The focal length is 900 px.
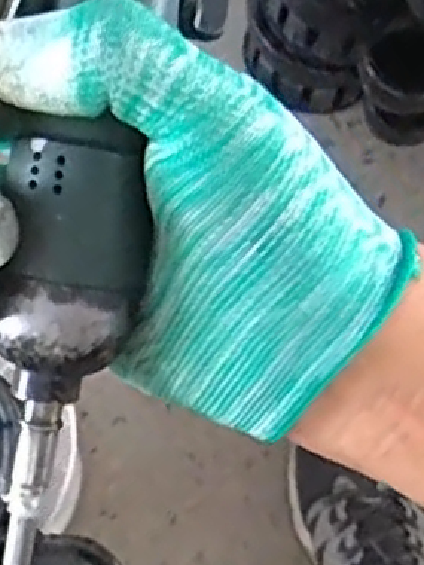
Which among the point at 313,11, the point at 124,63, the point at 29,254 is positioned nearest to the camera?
the point at 124,63

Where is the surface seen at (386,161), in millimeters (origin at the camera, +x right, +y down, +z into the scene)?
(167, -117, 877)

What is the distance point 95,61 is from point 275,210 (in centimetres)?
5.5

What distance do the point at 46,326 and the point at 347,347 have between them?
7.8 centimetres

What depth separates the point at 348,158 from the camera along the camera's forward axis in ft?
2.965

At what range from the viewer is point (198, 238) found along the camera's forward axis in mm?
224

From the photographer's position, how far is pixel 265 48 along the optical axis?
0.838 metres

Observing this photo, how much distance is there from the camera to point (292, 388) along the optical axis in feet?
0.801

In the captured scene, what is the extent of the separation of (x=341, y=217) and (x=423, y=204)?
654mm

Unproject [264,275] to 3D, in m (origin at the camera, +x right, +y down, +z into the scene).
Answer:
(0.013, -0.002, 0.226)

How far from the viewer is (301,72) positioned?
2.743 ft

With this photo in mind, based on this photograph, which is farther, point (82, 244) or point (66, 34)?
point (82, 244)

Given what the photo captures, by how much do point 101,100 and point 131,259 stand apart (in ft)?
0.157

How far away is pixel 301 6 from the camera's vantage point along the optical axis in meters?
0.751

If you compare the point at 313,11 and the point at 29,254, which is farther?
the point at 313,11

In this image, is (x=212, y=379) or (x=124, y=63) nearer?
(x=124, y=63)

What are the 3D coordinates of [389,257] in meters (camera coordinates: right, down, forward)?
(0.047, -0.007, 0.243)

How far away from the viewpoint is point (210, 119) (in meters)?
0.211

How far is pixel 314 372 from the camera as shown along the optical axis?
9.50 inches

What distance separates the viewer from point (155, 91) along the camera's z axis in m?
0.207

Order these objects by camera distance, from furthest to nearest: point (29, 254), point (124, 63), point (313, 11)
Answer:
point (313, 11)
point (29, 254)
point (124, 63)

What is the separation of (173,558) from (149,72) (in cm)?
62.7
